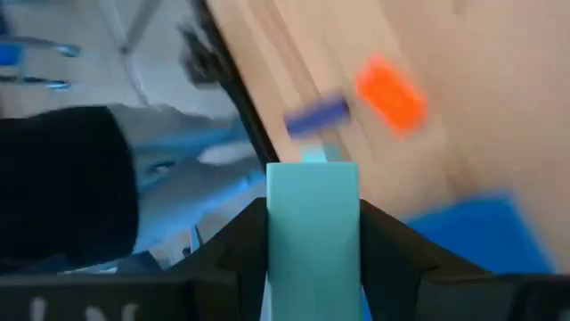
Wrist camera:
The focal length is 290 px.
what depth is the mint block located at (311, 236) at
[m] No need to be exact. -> about 0.09 m
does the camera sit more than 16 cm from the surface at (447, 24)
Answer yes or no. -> yes
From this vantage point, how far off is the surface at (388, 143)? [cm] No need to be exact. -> about 27 cm
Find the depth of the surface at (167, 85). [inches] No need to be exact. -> about 73 in
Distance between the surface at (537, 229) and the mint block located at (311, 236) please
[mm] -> about 224 mm
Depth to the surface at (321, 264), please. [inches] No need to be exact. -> about 3 in
